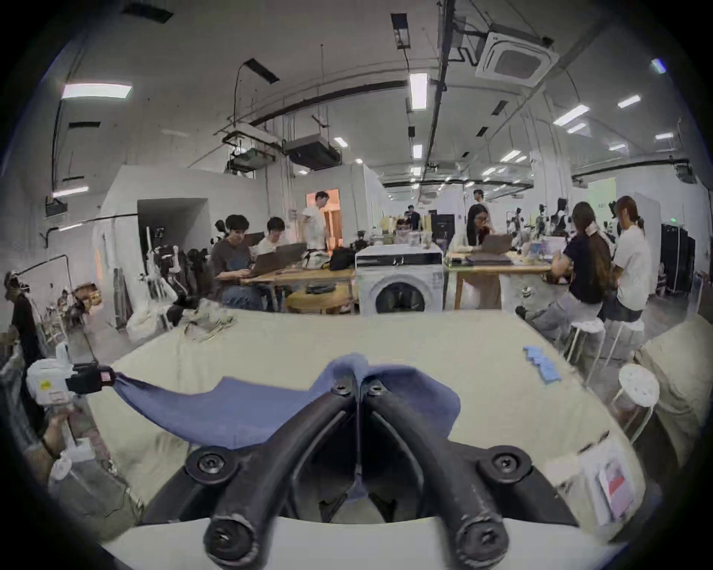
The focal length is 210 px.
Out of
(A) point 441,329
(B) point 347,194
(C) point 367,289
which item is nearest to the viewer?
(A) point 441,329

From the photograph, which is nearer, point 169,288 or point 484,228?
point 484,228

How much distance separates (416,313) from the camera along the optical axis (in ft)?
3.489

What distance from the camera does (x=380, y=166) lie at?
740.0 cm

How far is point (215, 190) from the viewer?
13.934 ft

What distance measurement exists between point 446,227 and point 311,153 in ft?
17.443

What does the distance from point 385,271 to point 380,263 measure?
0.066 metres

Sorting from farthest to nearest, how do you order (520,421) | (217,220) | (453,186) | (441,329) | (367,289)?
(453,186) > (217,220) > (367,289) > (441,329) > (520,421)

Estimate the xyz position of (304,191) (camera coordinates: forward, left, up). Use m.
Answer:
(6.206, 1.655, 2.996)

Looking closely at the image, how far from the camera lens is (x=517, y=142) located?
14.829 feet

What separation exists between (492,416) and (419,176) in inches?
339.51

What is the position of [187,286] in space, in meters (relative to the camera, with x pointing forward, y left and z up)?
(4.139, 4.168, -0.025)

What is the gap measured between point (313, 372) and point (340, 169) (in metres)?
6.456

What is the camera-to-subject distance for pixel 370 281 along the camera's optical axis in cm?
143.4

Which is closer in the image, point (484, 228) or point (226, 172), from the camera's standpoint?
point (484, 228)

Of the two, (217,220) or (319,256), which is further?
(217,220)

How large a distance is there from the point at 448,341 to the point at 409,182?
8145 millimetres

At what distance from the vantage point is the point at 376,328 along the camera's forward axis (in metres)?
0.945

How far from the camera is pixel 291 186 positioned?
6.099 m

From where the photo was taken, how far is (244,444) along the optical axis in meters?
0.349

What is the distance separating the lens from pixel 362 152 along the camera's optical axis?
7.188 m

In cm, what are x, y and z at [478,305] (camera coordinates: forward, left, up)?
(179.4, -115.8, -19.0)

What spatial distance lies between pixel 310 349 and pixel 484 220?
1894 millimetres
